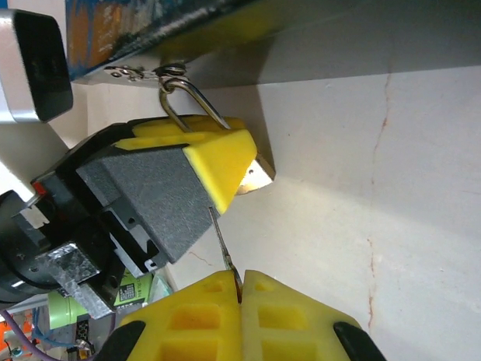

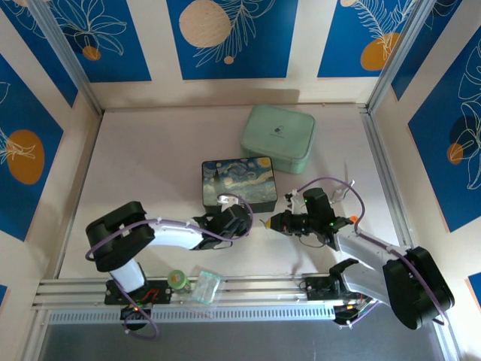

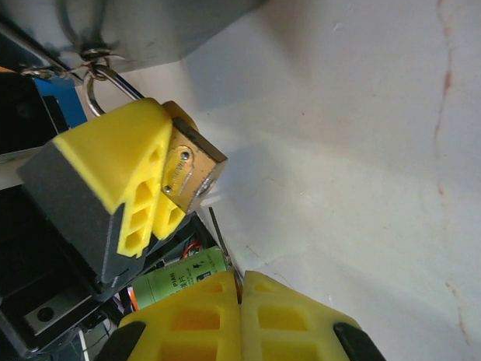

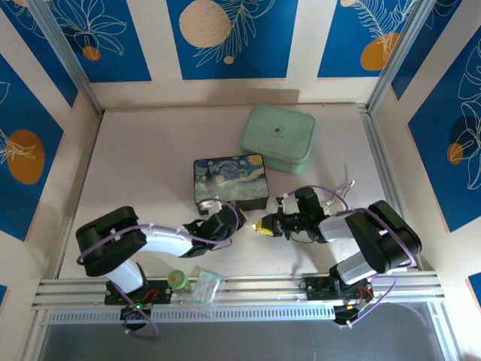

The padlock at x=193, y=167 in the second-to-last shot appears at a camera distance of 4 inches.
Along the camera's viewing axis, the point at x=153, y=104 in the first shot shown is 13 inches out.
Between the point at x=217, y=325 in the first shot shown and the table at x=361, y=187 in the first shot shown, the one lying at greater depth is the table at x=361, y=187 in the first shot shown.
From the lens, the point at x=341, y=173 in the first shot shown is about 5 inches away.
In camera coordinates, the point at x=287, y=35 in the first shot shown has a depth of 3 inches.
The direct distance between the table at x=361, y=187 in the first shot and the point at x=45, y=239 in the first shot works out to 5 inches.
